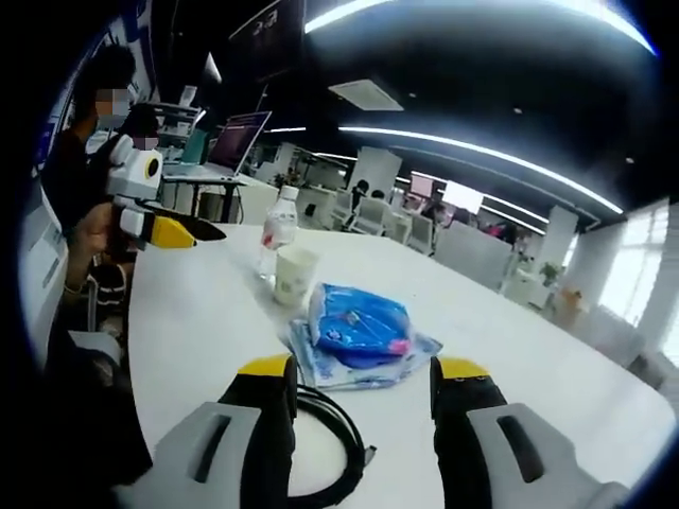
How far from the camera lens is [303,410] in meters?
0.182

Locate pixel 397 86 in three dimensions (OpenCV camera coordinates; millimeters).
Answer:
(538, -2564, 2595)

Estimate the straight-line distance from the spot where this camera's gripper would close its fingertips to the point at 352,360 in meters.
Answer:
0.155

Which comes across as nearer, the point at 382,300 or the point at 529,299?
the point at 382,300

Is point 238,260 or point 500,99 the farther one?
point 500,99

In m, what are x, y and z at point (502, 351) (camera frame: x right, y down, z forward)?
(0.321, 0.211, 0.407)

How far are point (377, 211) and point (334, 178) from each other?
233.0 centimetres

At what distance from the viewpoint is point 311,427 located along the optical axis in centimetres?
16.5

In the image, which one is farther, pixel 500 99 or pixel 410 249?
pixel 500 99

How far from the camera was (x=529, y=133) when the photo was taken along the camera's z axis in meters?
2.200

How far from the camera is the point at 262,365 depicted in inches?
3.43

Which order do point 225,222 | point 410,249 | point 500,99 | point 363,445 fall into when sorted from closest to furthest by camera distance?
point 363,445
point 225,222
point 410,249
point 500,99

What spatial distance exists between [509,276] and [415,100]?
2.934 metres

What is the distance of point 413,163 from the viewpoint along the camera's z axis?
4.874 metres

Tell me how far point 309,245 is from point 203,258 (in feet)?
1.178

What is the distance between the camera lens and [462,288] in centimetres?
79.2

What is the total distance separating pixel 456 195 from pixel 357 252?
3.036 m

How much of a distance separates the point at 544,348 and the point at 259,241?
2.966ft

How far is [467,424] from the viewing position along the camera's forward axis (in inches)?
2.02

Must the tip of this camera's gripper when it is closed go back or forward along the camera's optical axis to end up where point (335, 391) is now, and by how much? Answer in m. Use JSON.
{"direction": "forward", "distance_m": 0.092}

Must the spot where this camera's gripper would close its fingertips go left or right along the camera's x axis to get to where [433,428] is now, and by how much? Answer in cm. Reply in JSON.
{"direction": "right", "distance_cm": 7.1}

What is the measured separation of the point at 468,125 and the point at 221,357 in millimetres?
4112

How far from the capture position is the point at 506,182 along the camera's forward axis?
13.803 ft

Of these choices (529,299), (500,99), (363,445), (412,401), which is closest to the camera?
(363,445)

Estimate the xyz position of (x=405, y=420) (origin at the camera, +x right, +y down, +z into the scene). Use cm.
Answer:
(5.0, 18.1, 20.2)

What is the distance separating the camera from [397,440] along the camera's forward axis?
6.79 inches

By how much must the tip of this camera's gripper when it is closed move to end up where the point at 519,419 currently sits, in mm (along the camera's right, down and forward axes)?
(40, -3, -83)
